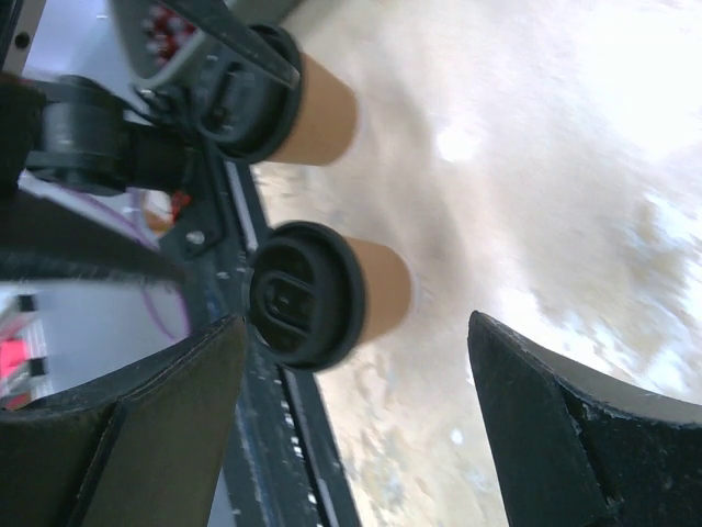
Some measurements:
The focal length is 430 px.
The camera sees pixel [357, 380] at a depth of 0.341 m.
The camera sees pixel [22, 366] at a depth of 0.688 m.
The distance of pixel [412, 89] from pixel [64, 99] is about 0.272 m.
Comparing pixel [487, 464] and pixel [270, 195], the smaller distance from the camera belongs to pixel [487, 464].
The estimated depth of pixel [431, 62] from the camera is 0.298 m.
